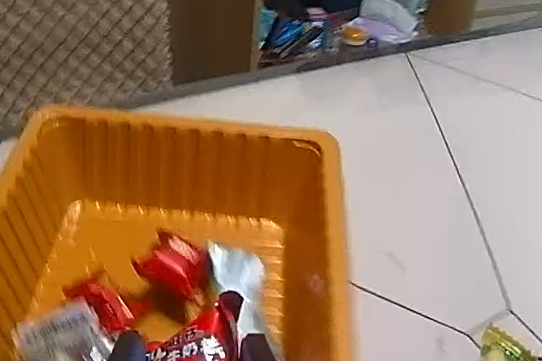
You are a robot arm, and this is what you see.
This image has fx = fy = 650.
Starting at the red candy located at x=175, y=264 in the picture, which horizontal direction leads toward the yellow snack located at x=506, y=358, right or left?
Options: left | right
right
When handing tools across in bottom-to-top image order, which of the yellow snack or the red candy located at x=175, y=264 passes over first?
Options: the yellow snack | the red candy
the yellow snack
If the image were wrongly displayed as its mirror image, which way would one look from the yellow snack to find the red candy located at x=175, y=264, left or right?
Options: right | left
right
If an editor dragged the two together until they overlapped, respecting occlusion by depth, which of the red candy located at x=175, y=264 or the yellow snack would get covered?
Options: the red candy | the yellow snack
the red candy
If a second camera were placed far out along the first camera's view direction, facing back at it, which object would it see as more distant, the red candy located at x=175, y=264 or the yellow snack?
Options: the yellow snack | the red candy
the yellow snack
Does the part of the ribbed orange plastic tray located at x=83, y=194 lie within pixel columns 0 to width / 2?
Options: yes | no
yes
